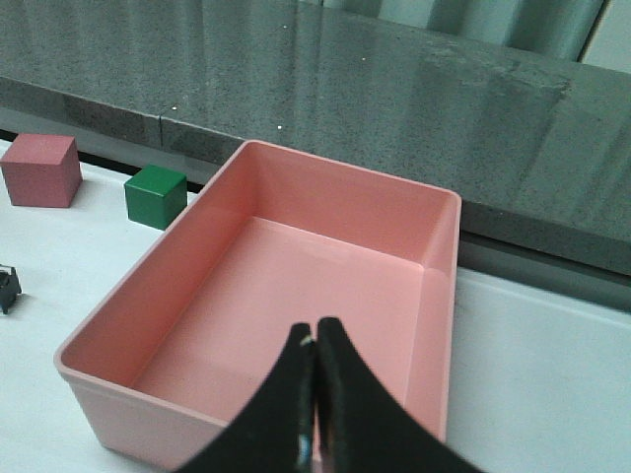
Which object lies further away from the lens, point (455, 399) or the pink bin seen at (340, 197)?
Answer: From the camera's viewpoint, the farther of point (455, 399) and the pink bin seen at (340, 197) is the pink bin seen at (340, 197).
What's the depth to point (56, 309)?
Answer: Point (56, 309) appears at a camera distance of 449 millimeters.
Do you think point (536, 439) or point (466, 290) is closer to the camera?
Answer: Measured from the camera, the closer of point (536, 439) and point (466, 290) is point (536, 439).
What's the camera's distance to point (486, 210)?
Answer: Looking through the camera, point (486, 210) is about 514 millimeters away.
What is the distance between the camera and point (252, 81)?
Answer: Along the camera's viewing axis, point (252, 81) is 683 millimeters out.
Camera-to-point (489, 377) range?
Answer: The depth of point (489, 377) is 454 millimeters.
